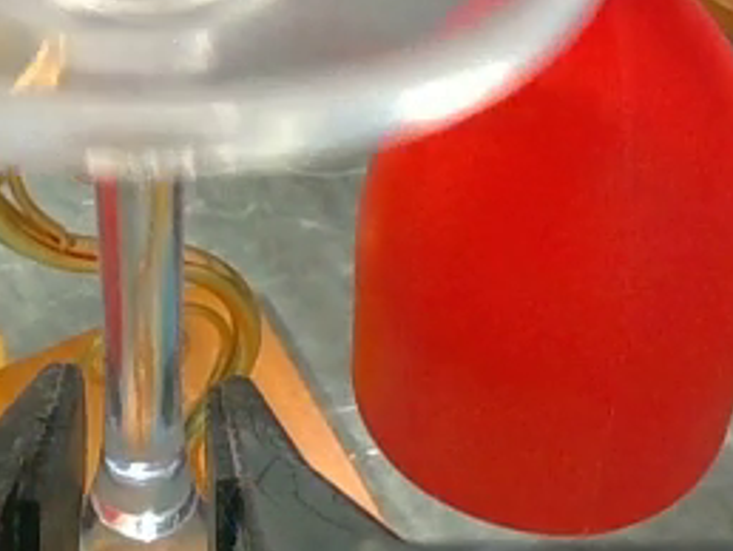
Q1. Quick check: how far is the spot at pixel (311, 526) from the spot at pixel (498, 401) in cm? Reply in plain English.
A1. Somewhere around 12.5 cm.

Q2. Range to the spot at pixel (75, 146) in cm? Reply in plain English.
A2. 7.0 cm or so.

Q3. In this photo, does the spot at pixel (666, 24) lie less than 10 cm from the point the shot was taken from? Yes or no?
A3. no

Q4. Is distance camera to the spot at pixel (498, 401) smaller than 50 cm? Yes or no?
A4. yes

